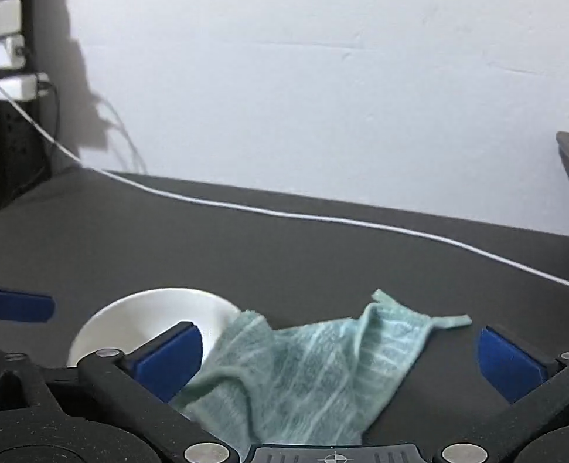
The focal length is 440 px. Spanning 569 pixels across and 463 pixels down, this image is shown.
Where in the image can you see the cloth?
(320, 369)

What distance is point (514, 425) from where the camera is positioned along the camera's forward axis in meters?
0.061

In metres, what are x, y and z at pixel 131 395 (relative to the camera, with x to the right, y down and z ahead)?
(-0.030, 0.031, 0.076)

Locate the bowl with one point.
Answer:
[138, 316]

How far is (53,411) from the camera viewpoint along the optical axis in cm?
6.6

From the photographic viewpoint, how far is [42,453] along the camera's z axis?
54 millimetres

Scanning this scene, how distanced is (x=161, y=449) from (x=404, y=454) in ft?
0.125

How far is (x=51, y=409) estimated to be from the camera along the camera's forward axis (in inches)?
2.62

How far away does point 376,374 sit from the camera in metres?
0.273

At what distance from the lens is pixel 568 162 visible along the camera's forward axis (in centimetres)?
39.5

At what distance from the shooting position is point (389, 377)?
269 mm

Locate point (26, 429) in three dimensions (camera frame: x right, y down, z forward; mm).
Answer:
(-45, 33, 60)

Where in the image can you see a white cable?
(331, 219)

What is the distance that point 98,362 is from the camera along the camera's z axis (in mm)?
88
